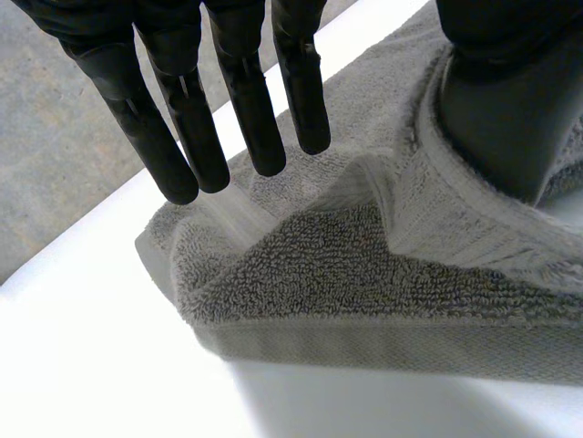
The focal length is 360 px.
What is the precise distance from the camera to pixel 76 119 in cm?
57.5

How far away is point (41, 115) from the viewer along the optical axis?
1.808 feet

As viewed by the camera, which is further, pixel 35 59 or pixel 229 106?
pixel 229 106

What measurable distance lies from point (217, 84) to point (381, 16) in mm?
312

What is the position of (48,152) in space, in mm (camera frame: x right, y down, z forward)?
(-391, -111, 569)

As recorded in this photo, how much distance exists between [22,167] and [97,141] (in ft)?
0.382

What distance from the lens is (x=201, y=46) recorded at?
0.635 metres

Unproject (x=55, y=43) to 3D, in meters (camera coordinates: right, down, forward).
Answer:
(-0.359, -0.270, 0.536)

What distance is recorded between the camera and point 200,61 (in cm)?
64.3

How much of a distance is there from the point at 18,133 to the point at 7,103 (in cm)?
4.4

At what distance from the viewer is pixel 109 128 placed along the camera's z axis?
602mm

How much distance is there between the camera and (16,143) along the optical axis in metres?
0.545

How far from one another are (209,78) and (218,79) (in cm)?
1.5

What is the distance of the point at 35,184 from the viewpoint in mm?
572

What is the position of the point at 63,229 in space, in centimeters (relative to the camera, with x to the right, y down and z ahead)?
(-39.4, 1.3, 60.9)

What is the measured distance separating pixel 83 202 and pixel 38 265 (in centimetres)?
13.3

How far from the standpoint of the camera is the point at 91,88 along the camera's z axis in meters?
0.573

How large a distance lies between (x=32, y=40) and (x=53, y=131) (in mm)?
130

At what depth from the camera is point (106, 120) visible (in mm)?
596
